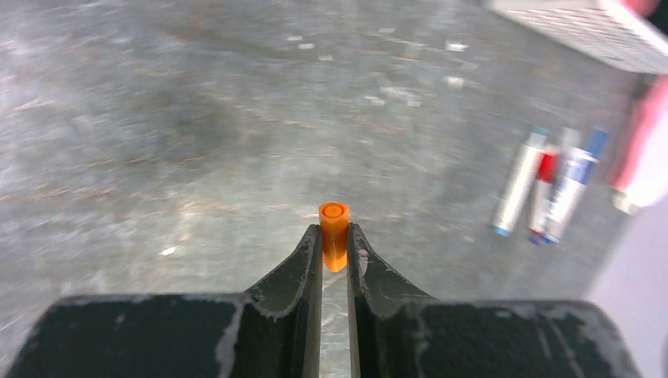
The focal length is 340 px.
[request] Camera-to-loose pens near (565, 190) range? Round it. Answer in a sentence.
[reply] The estimated depth of the loose pens near (565, 190) from the camera is 39 cm.
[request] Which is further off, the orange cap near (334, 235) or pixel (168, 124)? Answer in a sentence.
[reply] Of the orange cap near (334, 235) and pixel (168, 124), the one sitting further away is pixel (168, 124).
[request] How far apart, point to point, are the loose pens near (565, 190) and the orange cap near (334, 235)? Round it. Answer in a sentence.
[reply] The vector from the loose pens near (565, 190) to the orange cap near (334, 235) has a length of 37 cm.
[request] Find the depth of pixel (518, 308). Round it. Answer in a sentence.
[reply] The range from the camera to pixel (518, 308) is 3 cm.
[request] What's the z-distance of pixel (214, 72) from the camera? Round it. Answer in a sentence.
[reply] In this image, the depth of pixel (214, 72) is roughly 16 cm.
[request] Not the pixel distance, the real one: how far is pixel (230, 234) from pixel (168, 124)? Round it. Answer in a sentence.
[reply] A string stretched from pixel (230, 234) to pixel (168, 124) would measure 7 cm.
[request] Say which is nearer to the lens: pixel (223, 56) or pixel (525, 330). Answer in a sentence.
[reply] Looking at pixel (223, 56) and pixel (525, 330), the camera sits closer to pixel (525, 330).
